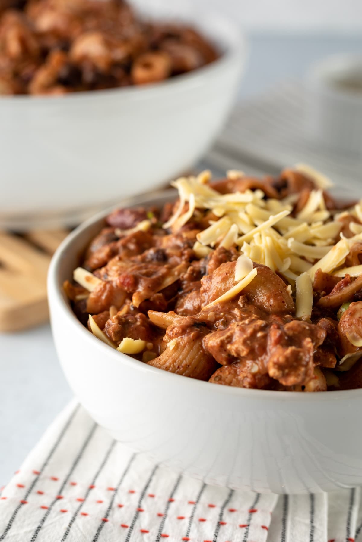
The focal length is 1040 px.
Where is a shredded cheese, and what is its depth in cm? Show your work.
Pixel: (234, 289)
Edges: (203, 308), (256, 272)
Span in pixels = sqrt((256 - 203)**2 + (308 - 272)**2) = 64 px
Actual span ~ 2.5 cm
Depth = focal length * actual span / span in pixels = 1040 * 2.5 / 64 = 40.6 cm
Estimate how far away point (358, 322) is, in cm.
39.2
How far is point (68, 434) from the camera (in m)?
0.473
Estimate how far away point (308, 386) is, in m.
0.379
